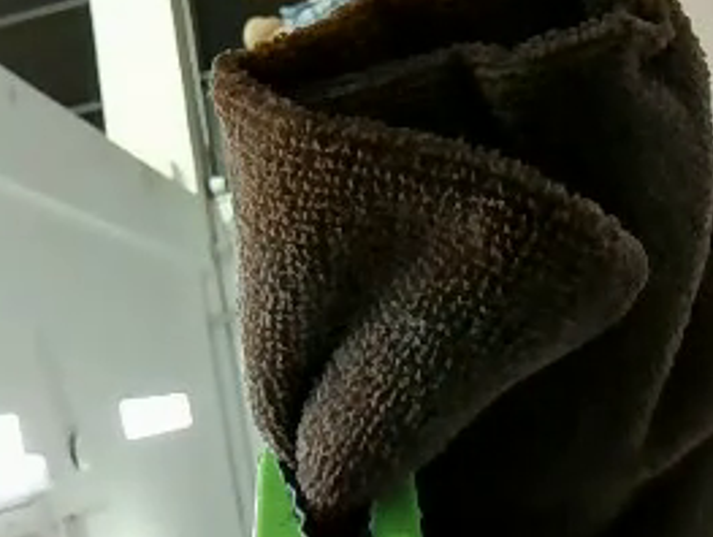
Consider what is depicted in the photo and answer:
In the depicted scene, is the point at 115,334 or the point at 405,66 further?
the point at 115,334

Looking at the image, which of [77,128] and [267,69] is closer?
[267,69]

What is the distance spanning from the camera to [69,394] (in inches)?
153.84

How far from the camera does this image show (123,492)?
13.910ft

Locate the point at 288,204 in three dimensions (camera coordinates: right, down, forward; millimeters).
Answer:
(-9, -8, 127)

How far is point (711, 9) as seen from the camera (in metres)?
0.56

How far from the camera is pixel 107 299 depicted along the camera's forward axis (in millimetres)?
4558

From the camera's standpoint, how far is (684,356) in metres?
0.14

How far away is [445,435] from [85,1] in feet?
20.15

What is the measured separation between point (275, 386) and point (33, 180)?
4108 millimetres

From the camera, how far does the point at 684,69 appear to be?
0.13 m

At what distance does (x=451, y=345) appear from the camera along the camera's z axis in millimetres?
125

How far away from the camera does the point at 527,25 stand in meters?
0.13

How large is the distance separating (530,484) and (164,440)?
4.88m

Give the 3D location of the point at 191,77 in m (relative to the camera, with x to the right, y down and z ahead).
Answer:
(-0.985, -1.140, 5.797)

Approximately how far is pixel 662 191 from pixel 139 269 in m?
5.09

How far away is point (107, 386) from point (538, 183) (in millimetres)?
4416

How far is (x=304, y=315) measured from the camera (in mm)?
132

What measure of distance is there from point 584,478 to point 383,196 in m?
0.05

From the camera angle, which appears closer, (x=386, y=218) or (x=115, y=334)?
(x=386, y=218)

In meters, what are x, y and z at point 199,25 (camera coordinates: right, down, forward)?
(-0.946, -1.465, 5.822)
